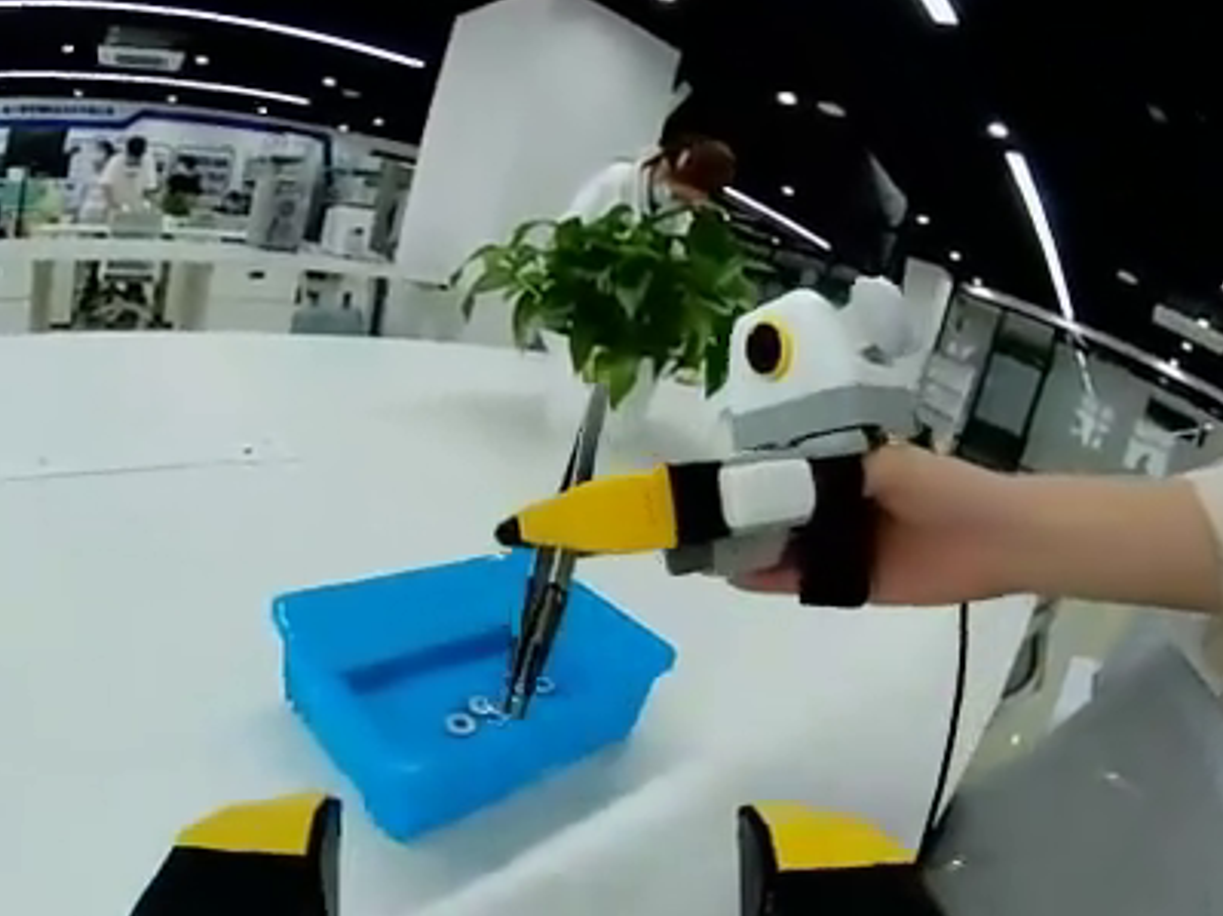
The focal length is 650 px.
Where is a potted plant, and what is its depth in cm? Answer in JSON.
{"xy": [639, 292], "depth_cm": 68.5}
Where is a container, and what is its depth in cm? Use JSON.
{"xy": [393, 654], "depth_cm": 33.3}
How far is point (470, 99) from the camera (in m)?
2.917
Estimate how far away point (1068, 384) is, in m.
4.025
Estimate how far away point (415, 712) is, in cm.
30.4
